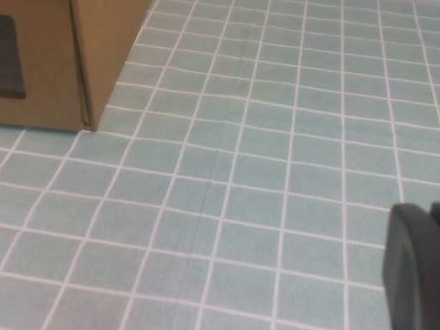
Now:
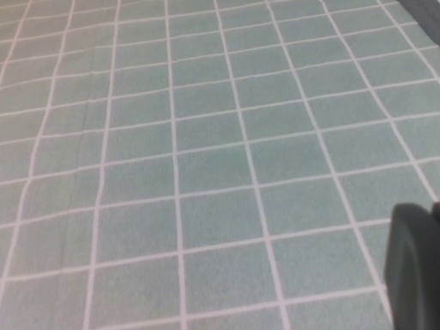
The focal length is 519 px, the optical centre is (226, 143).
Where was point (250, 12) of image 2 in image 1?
[374, 129]
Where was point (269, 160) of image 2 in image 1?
[363, 309]
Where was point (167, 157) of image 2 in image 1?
[271, 270]
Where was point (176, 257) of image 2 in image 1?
out of view
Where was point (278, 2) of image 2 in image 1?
[403, 125]
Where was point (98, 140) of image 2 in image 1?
[212, 228]
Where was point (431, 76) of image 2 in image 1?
out of view
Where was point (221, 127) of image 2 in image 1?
[325, 254]
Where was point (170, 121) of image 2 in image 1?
[279, 230]
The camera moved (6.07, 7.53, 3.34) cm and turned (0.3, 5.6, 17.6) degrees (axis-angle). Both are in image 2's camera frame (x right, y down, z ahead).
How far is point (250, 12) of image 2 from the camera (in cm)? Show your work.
Same point in image 1: (374, 129)
Lens distortion: small
Without the rotation = (374, 129) rotated by (-0.3, -5.6, -17.6) degrees = (311, 96)
Disparity in y = 96 − 12 = 84 px
Pixels from centre = 96 − 143 = -47 px
Depth = (focal length × move down − pixels from centre × move ahead) ÷ disparity = (519 × 7.53 − (-47) × 3.34) ÷ 84 = (3908.07 − (-156.98)) ÷ 84 = 4065.05 ÷ 84 = 48.4 cm
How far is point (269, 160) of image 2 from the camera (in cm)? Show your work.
Same point in image 1: (363, 309)
Lens distortion: small
Without the rotation = (363, 309) rotated by (-0.3, -5.6, -17.6) degrees = (354, 267)
Disparity in y = 267 − 160 = 107 px
Pixels from centre = 267 − 143 = 124 px
Depth = (focal length × move down − pixels from centre × move ahead) ÷ disparity = (519 × 7.53 − 124 × 3.34) ÷ 107 = (3908.07 − 414.16) ÷ 107 = 3493.91 ÷ 107 = 32.7 cm
